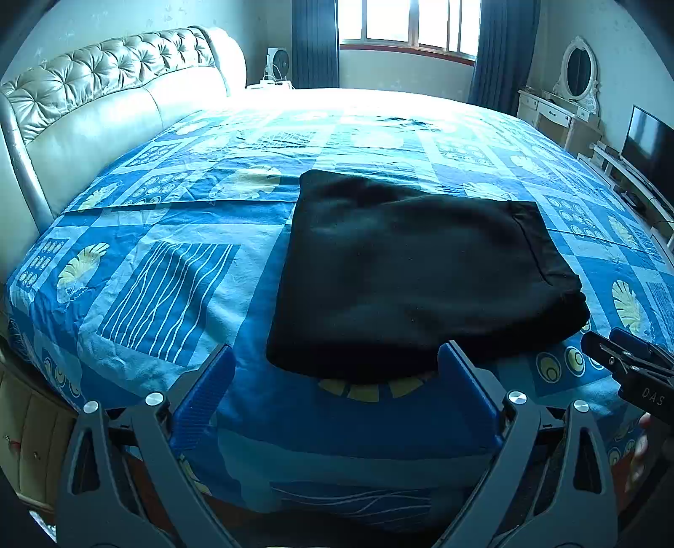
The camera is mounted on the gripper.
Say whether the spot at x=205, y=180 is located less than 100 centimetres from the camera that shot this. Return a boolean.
true
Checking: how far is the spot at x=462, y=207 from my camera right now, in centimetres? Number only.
25
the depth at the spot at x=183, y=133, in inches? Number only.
29
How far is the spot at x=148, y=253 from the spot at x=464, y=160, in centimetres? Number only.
63
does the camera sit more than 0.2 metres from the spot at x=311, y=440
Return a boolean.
false
